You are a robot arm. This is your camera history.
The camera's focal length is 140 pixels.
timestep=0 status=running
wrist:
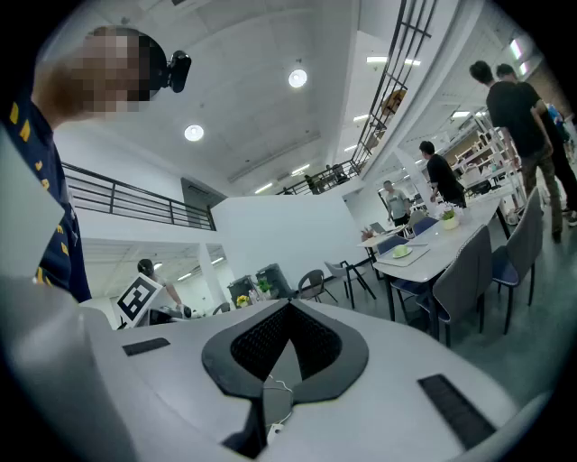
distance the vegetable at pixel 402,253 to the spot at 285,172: 6.6 metres
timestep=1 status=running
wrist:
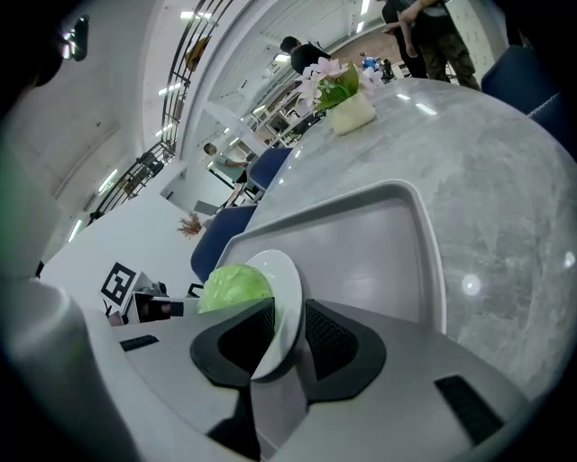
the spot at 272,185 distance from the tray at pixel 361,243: 0.5 metres
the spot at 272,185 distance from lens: 0.6 metres
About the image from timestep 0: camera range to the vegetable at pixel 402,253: 0.8 metres
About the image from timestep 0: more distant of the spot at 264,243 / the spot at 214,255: The spot at 214,255
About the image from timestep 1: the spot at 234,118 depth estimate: 2.1 metres
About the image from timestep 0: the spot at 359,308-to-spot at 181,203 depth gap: 1.5 metres
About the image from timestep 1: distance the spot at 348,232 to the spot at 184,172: 5.3 metres
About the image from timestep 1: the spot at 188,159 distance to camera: 3.4 metres
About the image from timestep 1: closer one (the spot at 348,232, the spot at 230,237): The spot at 348,232
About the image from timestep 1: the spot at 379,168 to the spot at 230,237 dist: 0.5 metres
